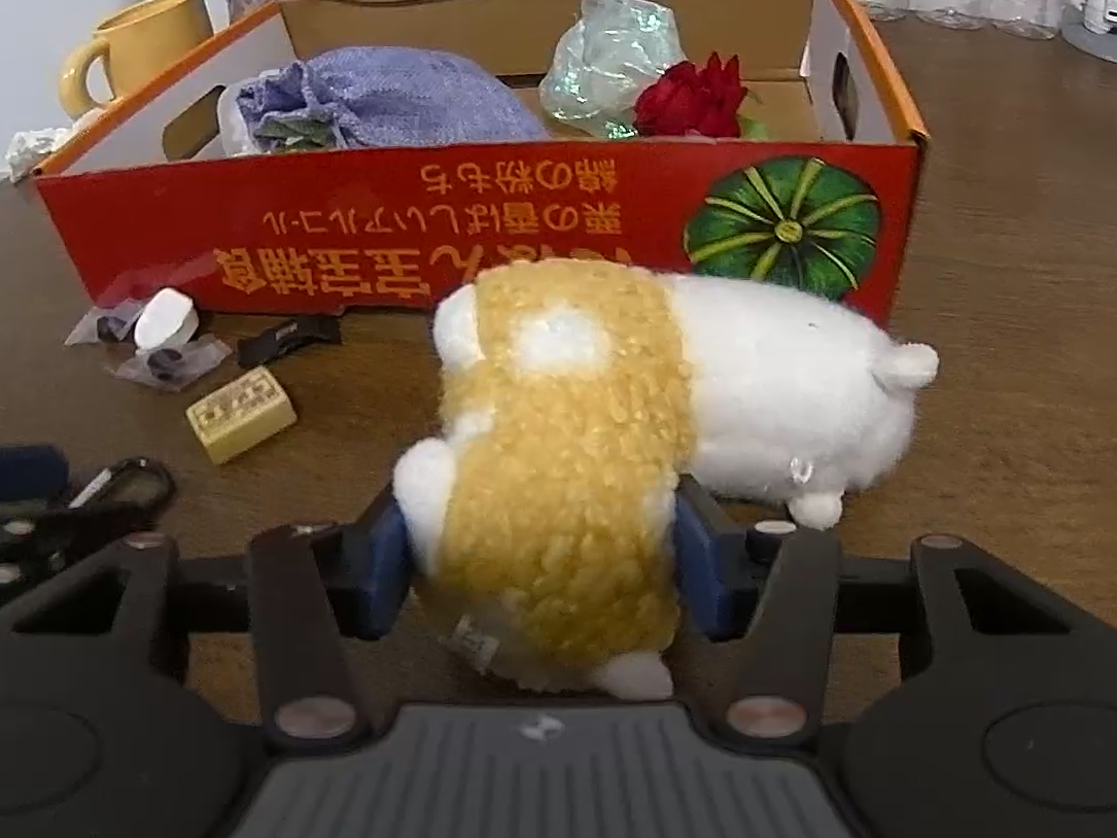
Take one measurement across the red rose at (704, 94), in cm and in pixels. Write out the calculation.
Real span ≈ 4.3 cm
Endpoints: (643, 93), (746, 96)
Span in the image = √((746 - 643)² + (96 - 93)²) = 103 px
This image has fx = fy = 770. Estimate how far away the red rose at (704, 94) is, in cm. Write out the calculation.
Depth = focal length · real span / span in the image = 770 · 4.3 / 103 = 32.1 cm
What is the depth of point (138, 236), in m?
0.267
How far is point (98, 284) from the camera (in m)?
0.293
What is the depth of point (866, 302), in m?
0.225
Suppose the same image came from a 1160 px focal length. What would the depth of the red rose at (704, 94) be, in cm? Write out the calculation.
Depth = focal length · real span / span in the image = 1160 · 4.3 / 103 = 48.4 cm
